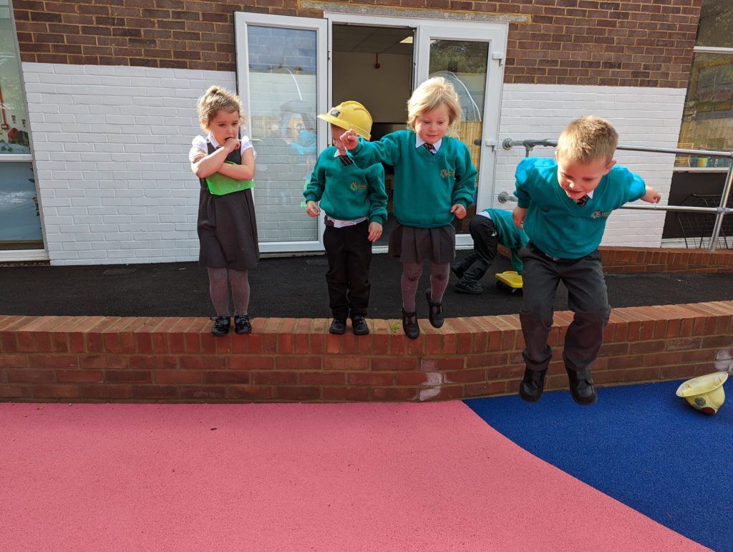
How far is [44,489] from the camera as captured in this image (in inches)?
82.6

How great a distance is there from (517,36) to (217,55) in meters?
3.10

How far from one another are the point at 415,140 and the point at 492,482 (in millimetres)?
1661

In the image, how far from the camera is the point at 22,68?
173 inches

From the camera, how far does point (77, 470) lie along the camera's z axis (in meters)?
2.22

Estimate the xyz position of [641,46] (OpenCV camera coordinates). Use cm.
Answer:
(307, -256, 550)

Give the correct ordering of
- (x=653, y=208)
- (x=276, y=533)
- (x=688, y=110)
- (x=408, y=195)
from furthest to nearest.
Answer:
1. (x=688, y=110)
2. (x=653, y=208)
3. (x=408, y=195)
4. (x=276, y=533)

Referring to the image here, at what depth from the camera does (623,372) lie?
3150 mm

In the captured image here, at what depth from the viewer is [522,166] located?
2.28m

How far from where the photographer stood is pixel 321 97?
5.02m

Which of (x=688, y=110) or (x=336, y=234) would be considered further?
(x=688, y=110)

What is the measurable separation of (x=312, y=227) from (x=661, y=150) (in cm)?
347

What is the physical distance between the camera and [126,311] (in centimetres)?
338

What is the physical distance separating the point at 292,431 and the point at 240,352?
20.8 inches

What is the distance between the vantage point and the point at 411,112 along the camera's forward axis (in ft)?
7.68

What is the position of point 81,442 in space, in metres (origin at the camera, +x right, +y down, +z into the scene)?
(-1.42, 0.83, 2.45)

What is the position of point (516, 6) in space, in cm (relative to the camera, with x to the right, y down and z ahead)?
(156, -281, 513)

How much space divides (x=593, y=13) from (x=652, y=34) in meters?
0.76

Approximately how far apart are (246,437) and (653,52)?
593 centimetres

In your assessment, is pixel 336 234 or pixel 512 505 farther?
pixel 336 234

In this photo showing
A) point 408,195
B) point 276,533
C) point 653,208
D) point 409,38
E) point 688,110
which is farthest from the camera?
point 409,38

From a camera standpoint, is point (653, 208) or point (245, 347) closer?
point (245, 347)

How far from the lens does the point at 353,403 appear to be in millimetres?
2896
